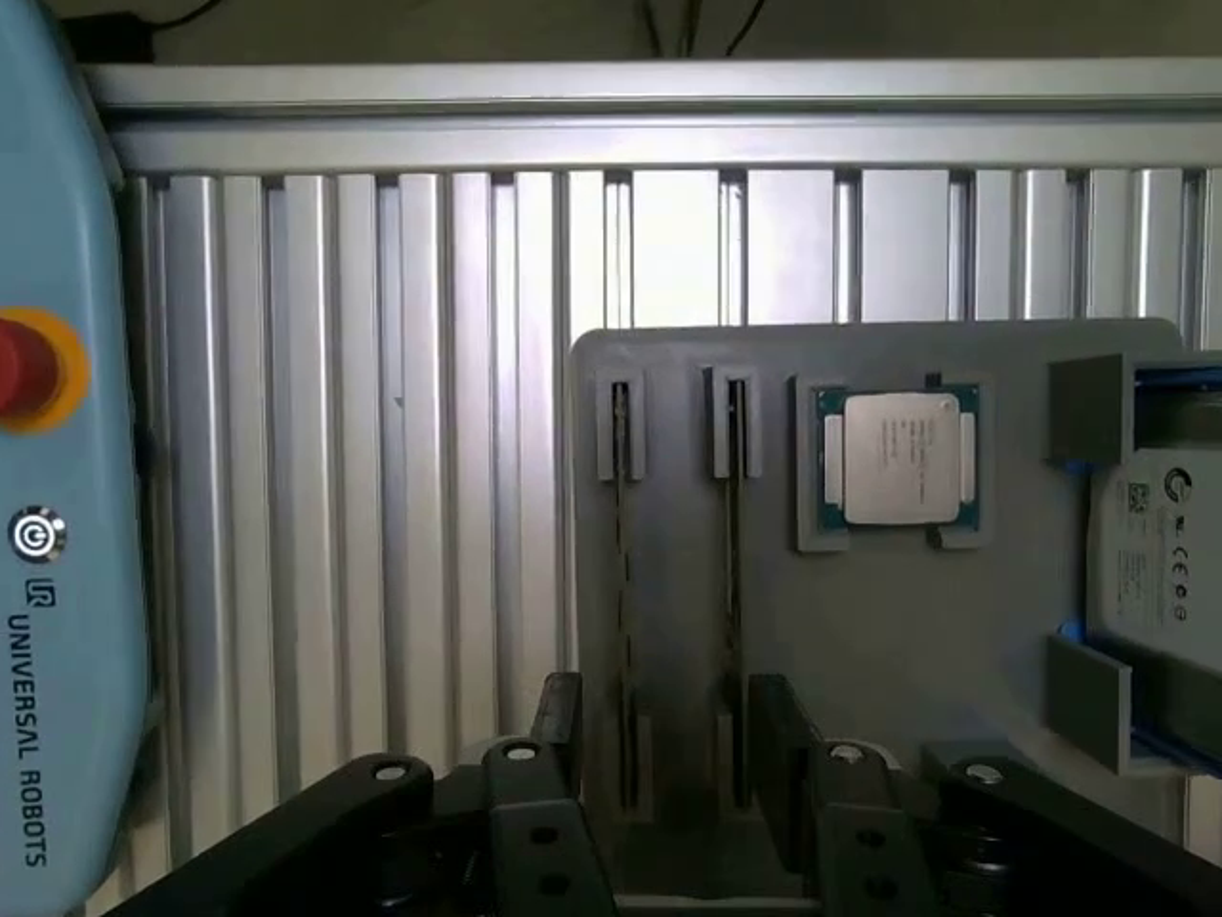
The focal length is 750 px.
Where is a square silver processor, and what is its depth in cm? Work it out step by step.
Pixel: (902, 444)
Edges: (899, 394), (899, 524)
Size in the image = 524 - 394 = 130 px
Actual size ≈ 4.2 cm
Depth = focal length · actual size / size in the image = 750 · 4.2 / 130 = 24.2 cm
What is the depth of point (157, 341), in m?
0.262
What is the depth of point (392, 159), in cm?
25.8
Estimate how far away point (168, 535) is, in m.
0.264
